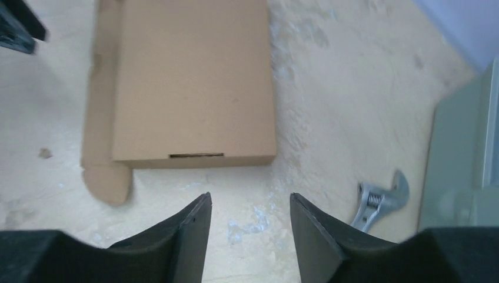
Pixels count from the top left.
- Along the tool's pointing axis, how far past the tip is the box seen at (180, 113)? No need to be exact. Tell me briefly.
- Roughly 142 mm ahead of the tips.
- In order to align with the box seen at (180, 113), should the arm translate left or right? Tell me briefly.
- The box seen at (180, 113)? left.
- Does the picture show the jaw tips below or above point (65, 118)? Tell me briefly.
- The jaw tips appear below point (65, 118) in the picture.
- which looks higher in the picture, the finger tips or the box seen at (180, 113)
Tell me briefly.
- In the picture, the box seen at (180, 113) appears higher than the finger tips.
